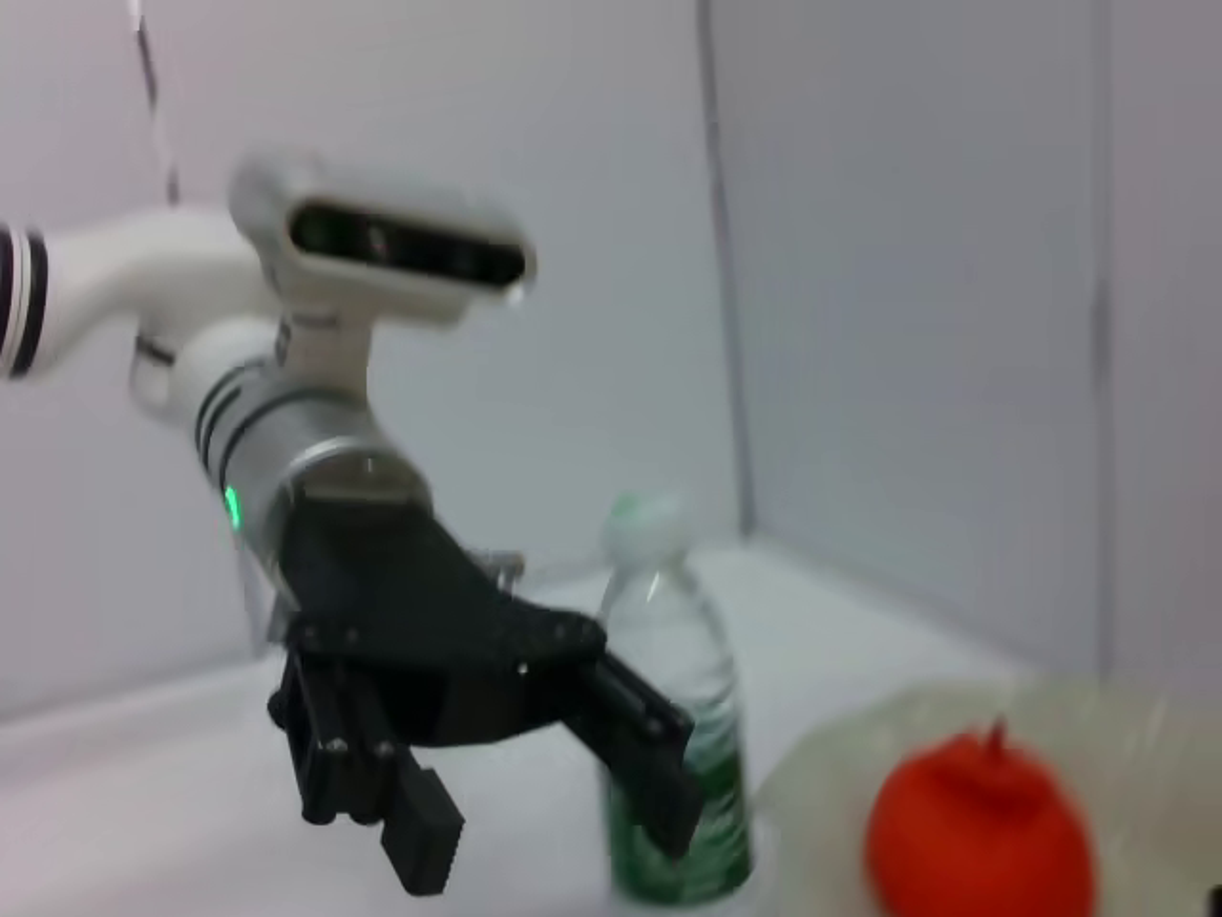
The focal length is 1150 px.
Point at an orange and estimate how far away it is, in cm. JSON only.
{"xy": [978, 841], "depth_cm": 43.0}
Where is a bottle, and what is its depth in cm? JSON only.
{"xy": [718, 807], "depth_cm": 44.0}
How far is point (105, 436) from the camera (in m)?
0.808
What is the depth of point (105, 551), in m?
0.821
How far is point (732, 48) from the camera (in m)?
0.867
